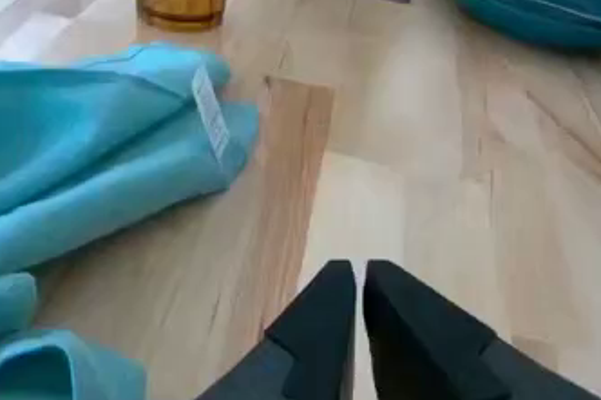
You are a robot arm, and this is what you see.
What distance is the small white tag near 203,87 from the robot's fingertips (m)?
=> 0.211
